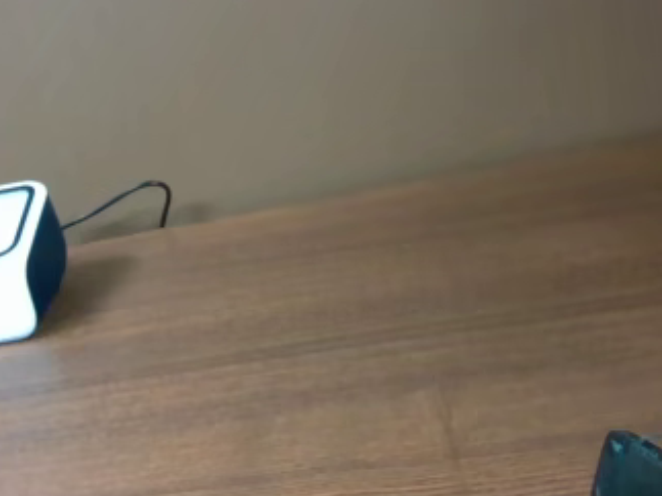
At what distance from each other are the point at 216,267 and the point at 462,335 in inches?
8.65

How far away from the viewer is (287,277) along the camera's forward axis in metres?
0.515

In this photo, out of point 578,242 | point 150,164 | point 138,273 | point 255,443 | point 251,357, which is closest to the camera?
point 255,443

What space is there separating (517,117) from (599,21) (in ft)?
0.341

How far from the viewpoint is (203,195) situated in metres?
0.631

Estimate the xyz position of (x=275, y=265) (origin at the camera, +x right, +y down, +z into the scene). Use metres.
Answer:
(-0.046, 0.014, 0.535)

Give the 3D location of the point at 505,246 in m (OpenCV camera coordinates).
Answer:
(0.127, -0.001, 0.503)

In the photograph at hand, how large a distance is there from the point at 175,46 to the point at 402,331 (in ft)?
1.041

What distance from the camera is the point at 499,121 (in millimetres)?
620

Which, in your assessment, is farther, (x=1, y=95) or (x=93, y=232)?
(x=93, y=232)

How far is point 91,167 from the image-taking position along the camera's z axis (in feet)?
1.993

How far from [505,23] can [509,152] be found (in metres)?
0.120

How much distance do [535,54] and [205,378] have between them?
1.313 ft

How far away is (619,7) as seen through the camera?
22.79 inches

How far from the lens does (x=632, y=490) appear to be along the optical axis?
9.0 cm

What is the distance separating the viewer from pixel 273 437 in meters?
0.368

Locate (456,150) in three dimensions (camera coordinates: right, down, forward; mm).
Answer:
(115, -91, 630)

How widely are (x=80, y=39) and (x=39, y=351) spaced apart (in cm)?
26.7

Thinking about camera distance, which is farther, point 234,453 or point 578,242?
point 578,242

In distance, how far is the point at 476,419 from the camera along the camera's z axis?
357mm

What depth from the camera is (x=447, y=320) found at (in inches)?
17.16

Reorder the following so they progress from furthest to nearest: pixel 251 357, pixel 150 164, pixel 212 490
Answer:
pixel 150 164 > pixel 251 357 > pixel 212 490

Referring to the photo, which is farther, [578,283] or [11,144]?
[11,144]
